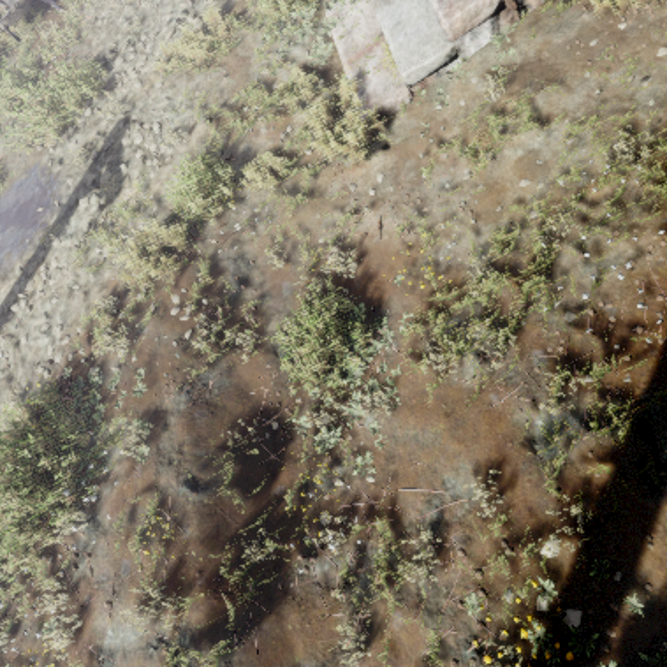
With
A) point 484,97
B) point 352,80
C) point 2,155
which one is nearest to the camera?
point 484,97

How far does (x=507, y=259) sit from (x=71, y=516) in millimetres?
5940

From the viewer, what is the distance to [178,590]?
6.37m

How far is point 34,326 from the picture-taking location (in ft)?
30.6

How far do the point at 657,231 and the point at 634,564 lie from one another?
2789mm

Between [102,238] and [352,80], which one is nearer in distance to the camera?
[352,80]

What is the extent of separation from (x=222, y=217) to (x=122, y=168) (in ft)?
8.49

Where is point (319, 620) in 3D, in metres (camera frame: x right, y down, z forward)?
(-0.07, 2.70, 5.79)

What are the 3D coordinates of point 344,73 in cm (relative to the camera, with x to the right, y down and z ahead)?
(17, -367, 765)

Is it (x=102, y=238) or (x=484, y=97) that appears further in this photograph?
(x=102, y=238)

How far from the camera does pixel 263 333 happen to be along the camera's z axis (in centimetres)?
745

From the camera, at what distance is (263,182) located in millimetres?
7653

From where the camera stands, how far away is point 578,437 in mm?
4760

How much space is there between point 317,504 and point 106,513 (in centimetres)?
258

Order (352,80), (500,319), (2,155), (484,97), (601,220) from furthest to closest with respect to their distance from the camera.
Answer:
1. (2,155)
2. (352,80)
3. (484,97)
4. (500,319)
5. (601,220)

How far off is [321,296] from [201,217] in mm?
2205

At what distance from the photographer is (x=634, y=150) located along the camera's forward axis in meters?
4.86

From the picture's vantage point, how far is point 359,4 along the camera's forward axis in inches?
305

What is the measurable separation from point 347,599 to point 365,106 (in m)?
5.66

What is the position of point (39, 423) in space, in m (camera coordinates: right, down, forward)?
(-3.80, 1.12, 8.43)

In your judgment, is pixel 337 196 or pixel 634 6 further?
pixel 337 196

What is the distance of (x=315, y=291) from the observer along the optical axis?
7.13 meters

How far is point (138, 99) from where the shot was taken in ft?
33.0
